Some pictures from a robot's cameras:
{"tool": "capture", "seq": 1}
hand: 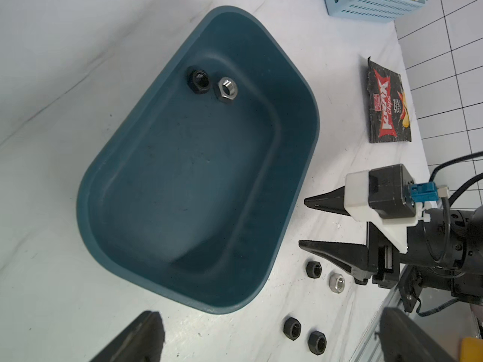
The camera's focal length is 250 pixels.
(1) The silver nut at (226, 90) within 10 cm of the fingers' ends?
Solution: no
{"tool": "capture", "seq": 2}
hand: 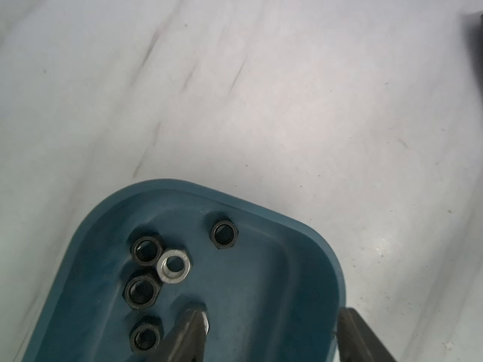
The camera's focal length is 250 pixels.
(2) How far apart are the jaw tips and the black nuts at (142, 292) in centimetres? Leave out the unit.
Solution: 12.8
